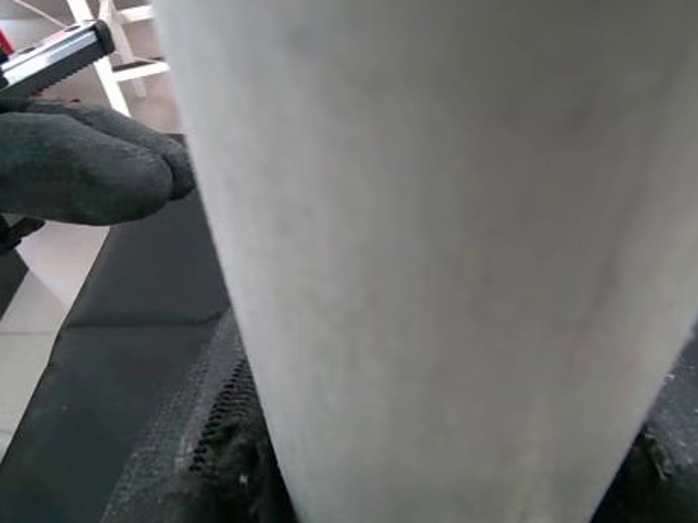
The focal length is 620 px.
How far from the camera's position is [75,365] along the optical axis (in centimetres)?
28.3

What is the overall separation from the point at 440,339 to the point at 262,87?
25mm

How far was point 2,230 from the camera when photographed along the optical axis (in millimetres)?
192

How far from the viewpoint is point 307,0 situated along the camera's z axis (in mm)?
37

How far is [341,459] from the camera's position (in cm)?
5.7

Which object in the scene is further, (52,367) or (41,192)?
(52,367)

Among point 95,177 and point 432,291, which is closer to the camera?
point 432,291

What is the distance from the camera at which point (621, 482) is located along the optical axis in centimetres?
6.5

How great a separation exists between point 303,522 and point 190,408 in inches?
0.67

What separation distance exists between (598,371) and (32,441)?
260 mm

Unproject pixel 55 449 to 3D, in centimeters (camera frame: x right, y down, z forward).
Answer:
(-11.8, 7.5, 25.4)

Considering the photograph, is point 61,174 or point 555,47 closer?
point 555,47

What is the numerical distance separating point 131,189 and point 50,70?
0.080 meters

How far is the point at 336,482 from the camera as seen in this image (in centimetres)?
5.8

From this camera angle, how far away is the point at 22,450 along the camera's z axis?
25.4 centimetres

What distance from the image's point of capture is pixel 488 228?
0.044m

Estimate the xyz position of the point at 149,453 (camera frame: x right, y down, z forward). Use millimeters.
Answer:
(-20, 19, 64)

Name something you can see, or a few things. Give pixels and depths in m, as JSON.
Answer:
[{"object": "leg", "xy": [488, 171], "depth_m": 0.042}]
